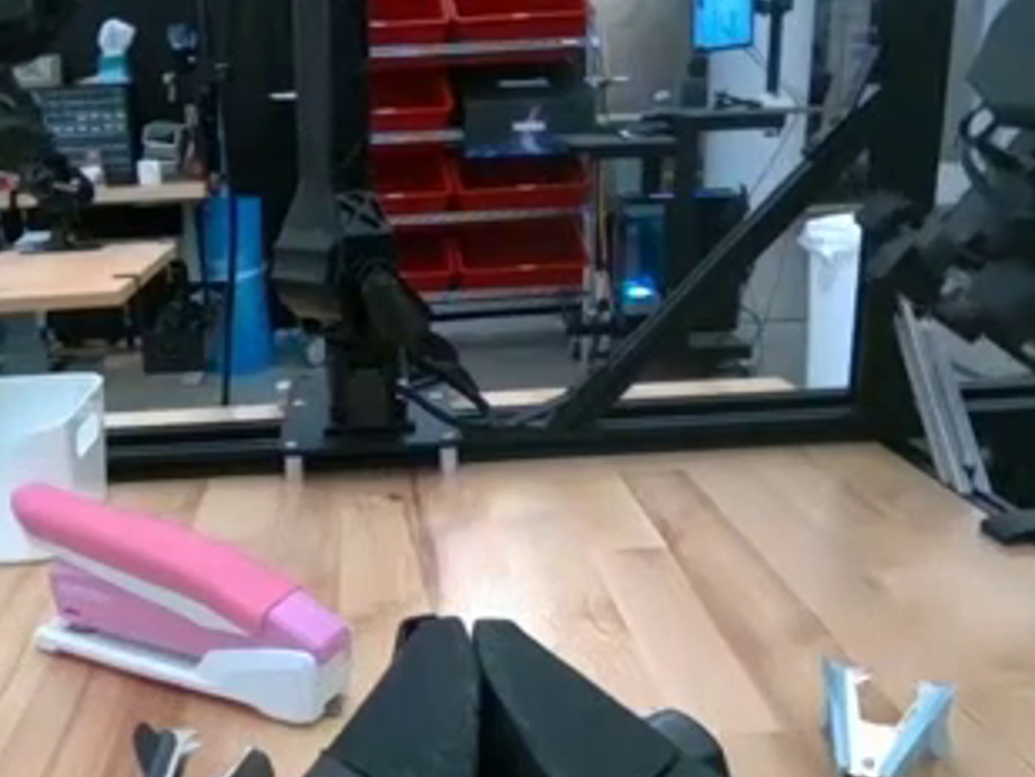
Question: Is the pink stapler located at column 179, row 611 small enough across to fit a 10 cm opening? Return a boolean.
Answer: True

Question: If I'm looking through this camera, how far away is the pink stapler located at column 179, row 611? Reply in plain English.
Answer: Seen from the camera, the pink stapler located at column 179, row 611 lies at a depth of 47.4 cm.

